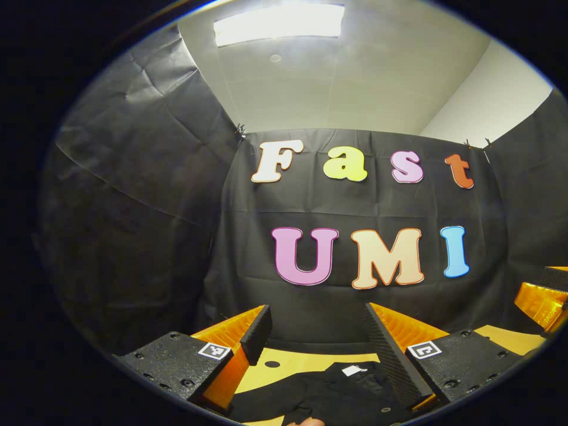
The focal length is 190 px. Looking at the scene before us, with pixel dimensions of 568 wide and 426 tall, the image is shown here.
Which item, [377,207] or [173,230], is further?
[377,207]

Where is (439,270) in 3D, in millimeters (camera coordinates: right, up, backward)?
(662, -292, -568)

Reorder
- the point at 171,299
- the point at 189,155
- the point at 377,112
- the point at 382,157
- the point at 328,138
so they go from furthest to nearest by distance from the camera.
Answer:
1. the point at 377,112
2. the point at 328,138
3. the point at 382,157
4. the point at 189,155
5. the point at 171,299

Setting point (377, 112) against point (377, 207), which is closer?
point (377, 207)

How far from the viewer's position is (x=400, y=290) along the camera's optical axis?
23.81 inches

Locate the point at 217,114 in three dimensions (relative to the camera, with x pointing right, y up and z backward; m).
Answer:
(-0.389, 0.596, -0.845)

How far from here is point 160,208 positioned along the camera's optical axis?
57.7cm

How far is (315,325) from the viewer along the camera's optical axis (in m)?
0.662

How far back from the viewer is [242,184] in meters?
1.042

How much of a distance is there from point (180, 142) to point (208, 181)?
11.55 inches

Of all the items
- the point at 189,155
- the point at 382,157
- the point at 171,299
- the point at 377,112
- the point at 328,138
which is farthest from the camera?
the point at 377,112

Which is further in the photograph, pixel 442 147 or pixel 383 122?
pixel 383 122

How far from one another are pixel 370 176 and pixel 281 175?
454 mm

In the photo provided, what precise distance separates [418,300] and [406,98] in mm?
2201

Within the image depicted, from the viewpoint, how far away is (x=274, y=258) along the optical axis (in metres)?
0.819

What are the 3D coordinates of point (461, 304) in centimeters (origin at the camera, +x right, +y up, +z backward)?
(77.4, -48.6, -45.2)

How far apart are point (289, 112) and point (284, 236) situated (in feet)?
6.647

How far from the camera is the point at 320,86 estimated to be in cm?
158.2

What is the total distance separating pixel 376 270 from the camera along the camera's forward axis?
26.24 inches

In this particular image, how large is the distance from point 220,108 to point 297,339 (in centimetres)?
136.6

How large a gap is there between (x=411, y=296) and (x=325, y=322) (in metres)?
0.391

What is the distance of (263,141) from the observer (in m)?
1.132

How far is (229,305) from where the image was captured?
0.812 meters
